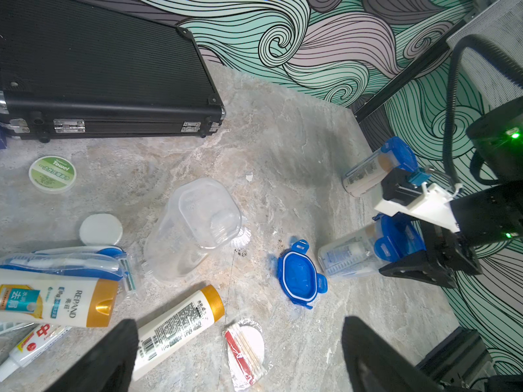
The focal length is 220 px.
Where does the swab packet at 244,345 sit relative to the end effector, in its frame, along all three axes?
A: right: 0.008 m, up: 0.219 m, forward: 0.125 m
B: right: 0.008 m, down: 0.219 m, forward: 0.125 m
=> B
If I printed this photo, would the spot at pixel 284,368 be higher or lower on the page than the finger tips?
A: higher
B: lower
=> B
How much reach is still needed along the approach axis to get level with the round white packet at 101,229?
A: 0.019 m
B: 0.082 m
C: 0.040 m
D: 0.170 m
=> D
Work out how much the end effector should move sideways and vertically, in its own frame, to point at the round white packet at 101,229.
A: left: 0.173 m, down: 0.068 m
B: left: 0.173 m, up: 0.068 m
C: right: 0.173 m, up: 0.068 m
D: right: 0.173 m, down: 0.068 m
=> A
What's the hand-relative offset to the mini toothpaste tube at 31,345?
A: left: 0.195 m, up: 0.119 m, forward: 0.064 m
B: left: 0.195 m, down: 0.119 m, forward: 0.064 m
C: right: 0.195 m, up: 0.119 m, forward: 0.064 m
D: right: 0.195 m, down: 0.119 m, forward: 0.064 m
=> B
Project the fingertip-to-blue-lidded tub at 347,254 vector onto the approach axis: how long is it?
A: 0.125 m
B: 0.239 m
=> B
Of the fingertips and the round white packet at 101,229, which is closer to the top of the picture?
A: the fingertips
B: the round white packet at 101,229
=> B
